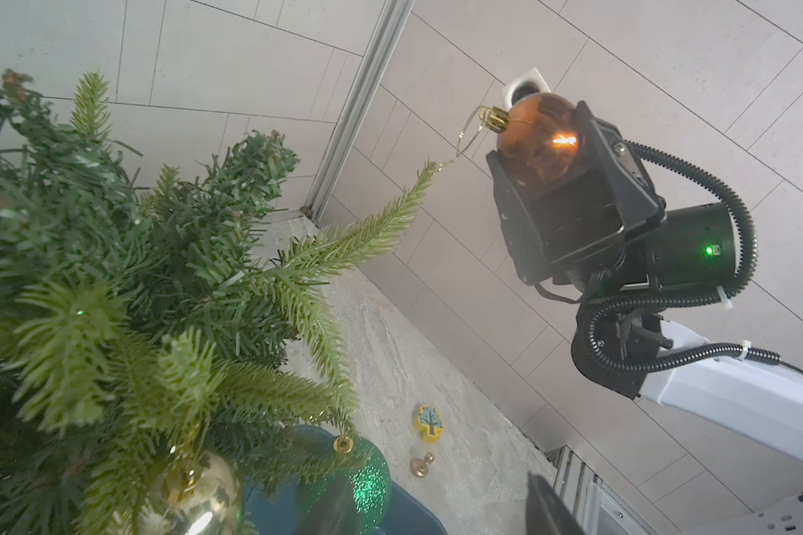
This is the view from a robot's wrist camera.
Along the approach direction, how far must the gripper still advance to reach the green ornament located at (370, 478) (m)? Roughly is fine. around 0.09 metres
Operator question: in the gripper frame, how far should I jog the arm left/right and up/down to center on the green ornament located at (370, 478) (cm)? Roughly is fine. left: 4 centimetres, down: 12 centimetres
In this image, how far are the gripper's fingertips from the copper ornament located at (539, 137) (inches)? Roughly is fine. around 7 inches
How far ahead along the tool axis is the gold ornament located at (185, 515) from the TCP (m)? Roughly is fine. around 0.03 metres
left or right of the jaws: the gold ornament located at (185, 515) left
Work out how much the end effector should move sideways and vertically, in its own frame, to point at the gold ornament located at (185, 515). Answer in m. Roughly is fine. left: 0.10 metres, down: 0.06 metres
